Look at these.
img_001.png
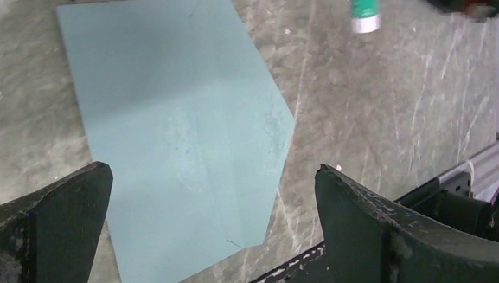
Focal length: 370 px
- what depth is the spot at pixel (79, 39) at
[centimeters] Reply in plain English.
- From where the picture was taken, the spot at pixel (79, 39) is about 23.6 cm away.
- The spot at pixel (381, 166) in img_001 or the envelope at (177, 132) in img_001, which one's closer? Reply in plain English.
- Between the envelope at (177, 132) in img_001 and the spot at pixel (381, 166) in img_001, the one that comes first in depth is the envelope at (177, 132) in img_001.
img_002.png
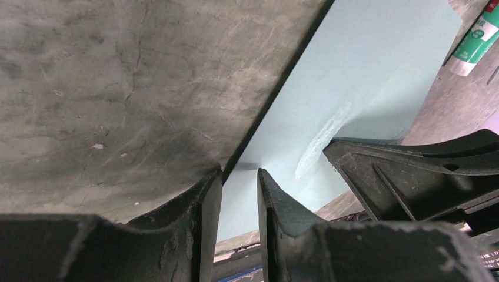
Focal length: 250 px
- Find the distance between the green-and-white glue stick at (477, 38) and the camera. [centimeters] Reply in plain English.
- The camera sees the green-and-white glue stick at (477, 38) at a depth of 20.5 cm.
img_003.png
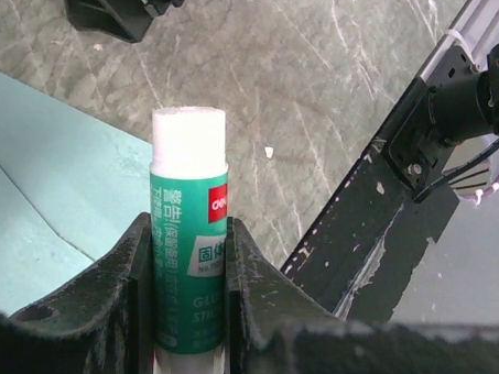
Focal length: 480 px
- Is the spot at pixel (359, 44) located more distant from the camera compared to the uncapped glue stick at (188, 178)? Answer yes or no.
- yes
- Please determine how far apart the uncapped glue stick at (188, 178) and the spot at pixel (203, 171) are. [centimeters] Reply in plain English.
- The spot at pixel (203, 171) lies at a distance from the uncapped glue stick at (188, 178) of about 0.4 cm.
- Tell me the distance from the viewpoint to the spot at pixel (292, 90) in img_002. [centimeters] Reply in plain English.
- The distance between the lens and the spot at pixel (292, 90) in img_002 is 13.6 cm.
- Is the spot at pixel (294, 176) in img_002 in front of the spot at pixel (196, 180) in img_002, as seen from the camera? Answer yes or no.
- no
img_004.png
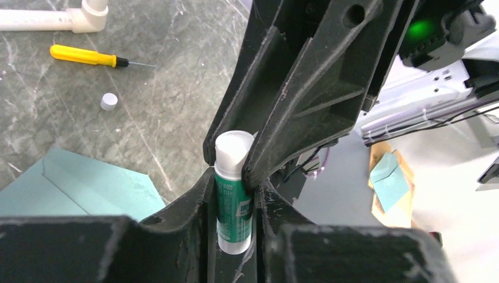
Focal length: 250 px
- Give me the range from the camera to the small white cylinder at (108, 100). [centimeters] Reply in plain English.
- The estimated depth of the small white cylinder at (108, 100) from the camera is 36.6 cm.
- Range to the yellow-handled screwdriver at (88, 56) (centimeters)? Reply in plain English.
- The z-distance from the camera to the yellow-handled screwdriver at (88, 56) is 37.1 cm.
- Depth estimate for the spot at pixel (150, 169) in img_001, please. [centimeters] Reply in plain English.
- From the lens, the spot at pixel (150, 169) in img_001 is about 27.7 cm away.
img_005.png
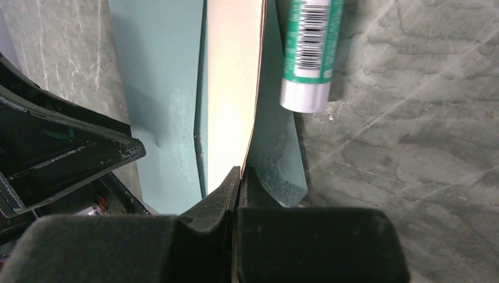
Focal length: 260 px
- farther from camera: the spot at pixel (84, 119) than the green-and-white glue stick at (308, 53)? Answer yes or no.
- yes
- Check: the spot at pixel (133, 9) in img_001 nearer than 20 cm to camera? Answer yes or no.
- no
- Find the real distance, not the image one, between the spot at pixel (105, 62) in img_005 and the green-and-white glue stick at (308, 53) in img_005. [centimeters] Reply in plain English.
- The green-and-white glue stick at (308, 53) in img_005 lies at a distance from the spot at pixel (105, 62) in img_005 of about 21.4 cm.
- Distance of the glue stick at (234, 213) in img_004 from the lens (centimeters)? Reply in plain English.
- The estimated depth of the glue stick at (234, 213) in img_004 from the camera is 8.4 cm.
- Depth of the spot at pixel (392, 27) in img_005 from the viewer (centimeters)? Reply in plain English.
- Judging by eye, the spot at pixel (392, 27) in img_005 is 8.9 cm from the camera.
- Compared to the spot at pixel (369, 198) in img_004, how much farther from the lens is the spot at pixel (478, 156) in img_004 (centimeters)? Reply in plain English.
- Compared with the spot at pixel (369, 198) in img_004, the spot at pixel (478, 156) in img_004 is farther from the lens by 18.2 cm.
